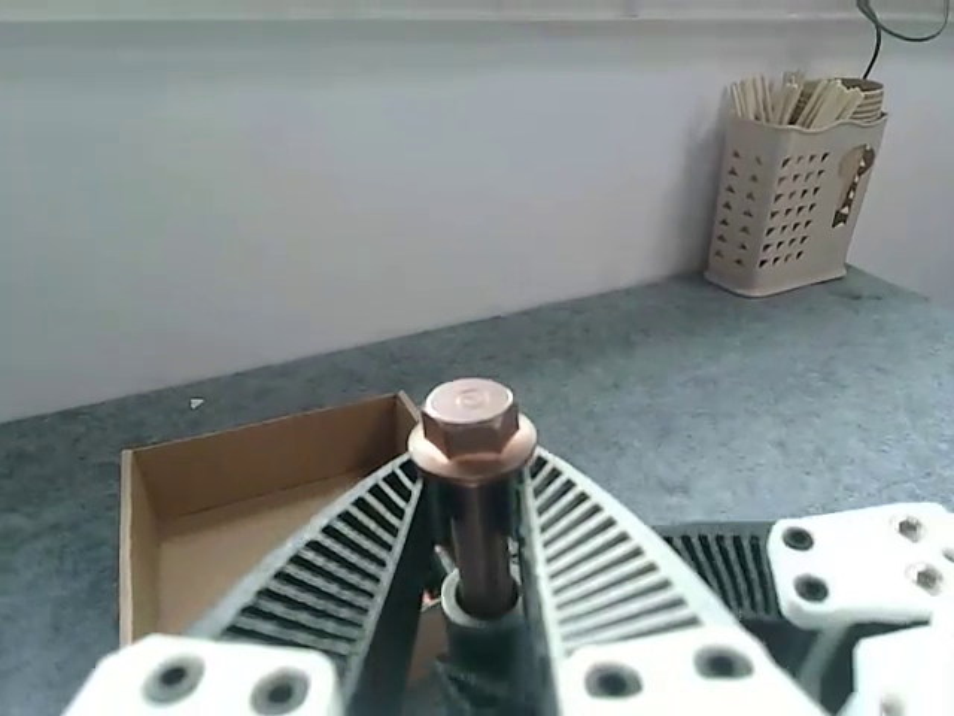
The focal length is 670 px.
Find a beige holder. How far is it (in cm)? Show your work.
Position in the image: (793, 187)
Edges: (782, 290), (806, 130)
Span in the image = sqrt((806 - 782)^2 + (290 - 130)^2) = 162 px
Real span ≈ 15.0 cm
Depth = focal length * real span / span in the image = 670 * 15.0 / 162 = 62.0 cm
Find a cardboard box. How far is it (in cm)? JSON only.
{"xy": [213, 500], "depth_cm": 36.1}
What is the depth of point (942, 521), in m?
0.121
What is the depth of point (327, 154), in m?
0.460
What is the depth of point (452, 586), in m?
0.133
